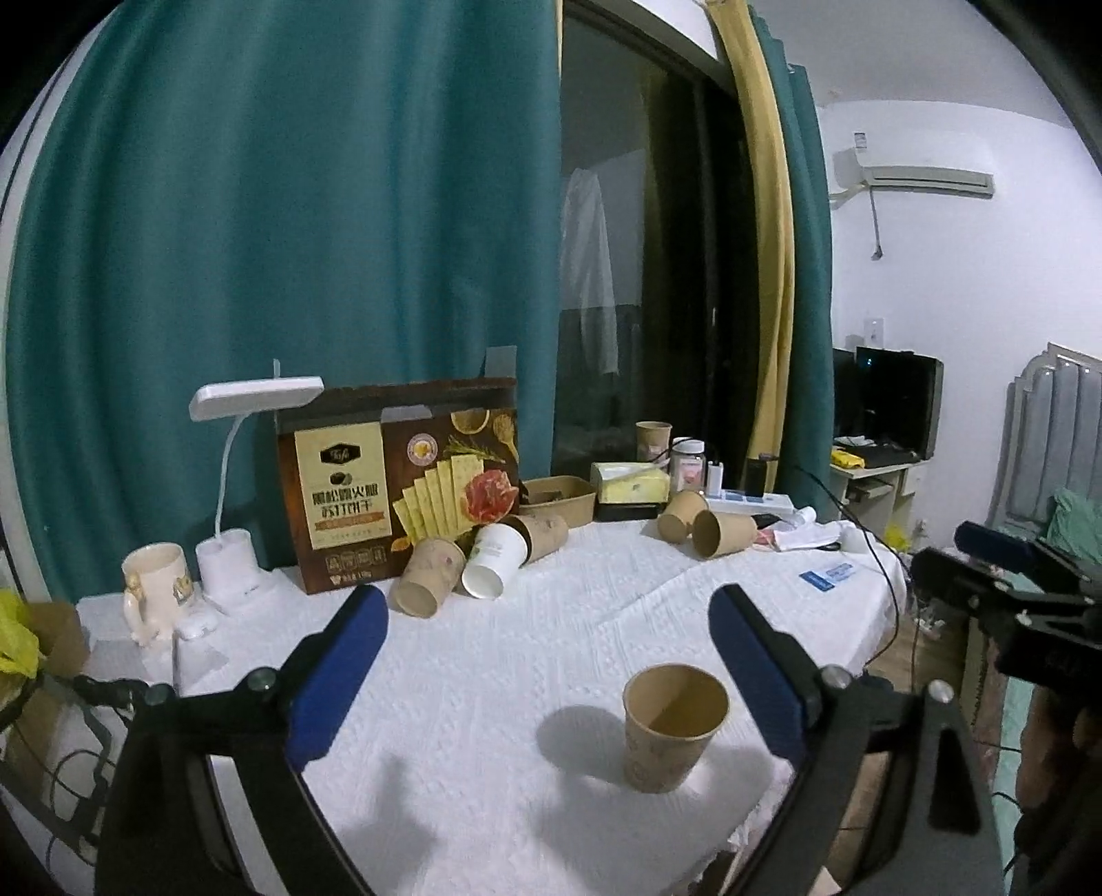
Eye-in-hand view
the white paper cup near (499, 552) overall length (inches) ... 3.9
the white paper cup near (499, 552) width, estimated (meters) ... 0.059
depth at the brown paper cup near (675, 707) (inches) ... 10.7
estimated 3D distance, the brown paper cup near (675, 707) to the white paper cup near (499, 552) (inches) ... 11.7
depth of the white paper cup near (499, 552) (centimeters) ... 51.3
